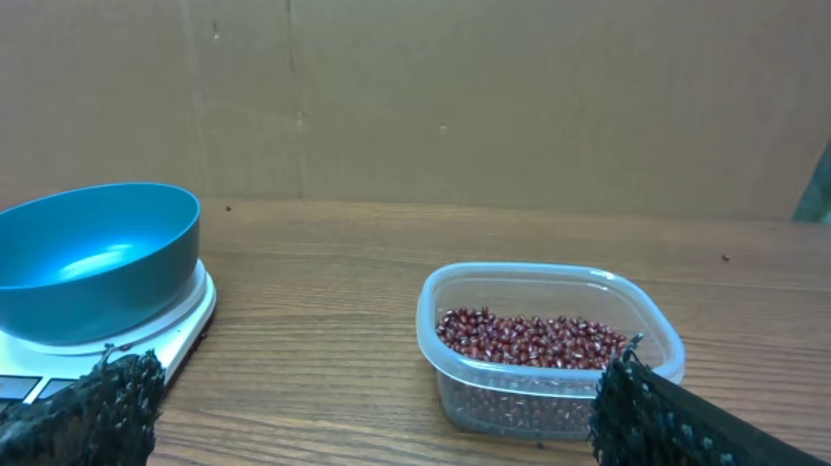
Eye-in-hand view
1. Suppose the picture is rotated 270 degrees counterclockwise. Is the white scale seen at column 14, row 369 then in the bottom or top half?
Top
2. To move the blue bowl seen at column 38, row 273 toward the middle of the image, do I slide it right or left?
Right
